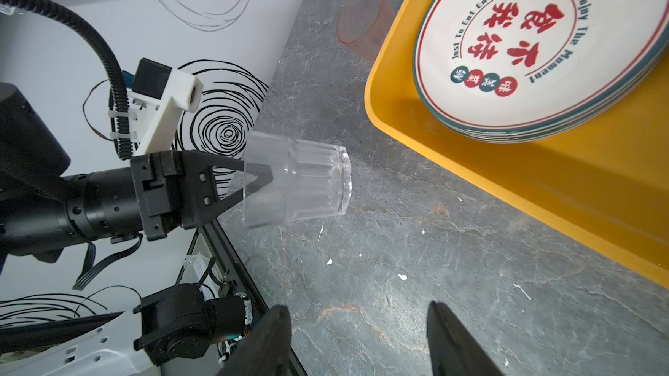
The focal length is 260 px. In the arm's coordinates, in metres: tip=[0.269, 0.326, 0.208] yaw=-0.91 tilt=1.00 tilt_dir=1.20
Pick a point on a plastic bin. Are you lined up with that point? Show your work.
Plastic bin: at (625, 181)
Where the gripper would land if it went straight down: (483, 284)
Gap right in the picture: about 0.114 m
Gap up in the picture: about 0.071 m
Picture right, in the arm's axes = (cos(yaw), sin(yaw)) = (cos(-0.91), sin(-0.91)) = (0.614, -0.790)
Picture up, in the arm's axes = (-sin(yaw), cos(yaw)) = (0.790, 0.614)
Move = gap right * picture right + gap up * picture up = 0.114 * (0.614, -0.790) + 0.071 * (0.790, 0.614) = (0.126, -0.046) m
Goal = tip + move = (0.269, 0.326) + (0.126, -0.046) = (0.395, 0.280) m
Length of the move = sqrt(0.126^2 + (-0.046)^2) = 0.134 m
Lined up (within 0.02 m)? 0.134 >= 0.02, so no
